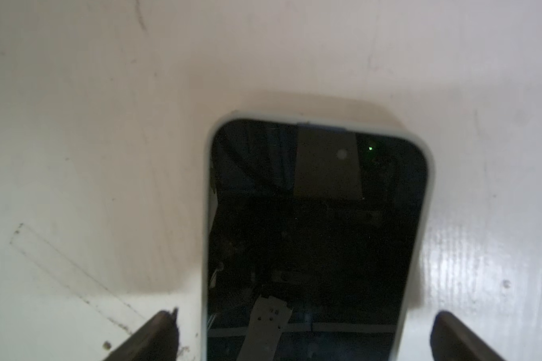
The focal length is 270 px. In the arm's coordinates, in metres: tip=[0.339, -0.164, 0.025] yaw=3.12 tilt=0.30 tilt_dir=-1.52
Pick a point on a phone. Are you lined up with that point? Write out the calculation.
Phone: pixel (317, 192)
Spot straight below the gripper: (305, 313)
Error right in the picture ≈ 0.005 m
Error up in the picture ≈ 0.044 m
Picture right, in the arm's axes = (cos(yaw), sin(yaw)) = (cos(3.12), sin(3.12)) = (-1.000, 0.022)
Picture up, in the arm's axes = (-sin(yaw), cos(yaw)) = (-0.022, -1.000)
Move = error right × picture right + error up × picture up = 0.005 × (-1.000, 0.022) + 0.044 × (-0.022, -1.000) = (-0.006, -0.044) m
New position = tip + move = (0.339, -0.164) + (-0.006, -0.044) = (0.333, -0.208) m
Distance to move = √((-0.006)² + (-0.044)²) = 0.044 m
Lined up (within 0.02 m)? 0.044 ≥ 0.02, so no
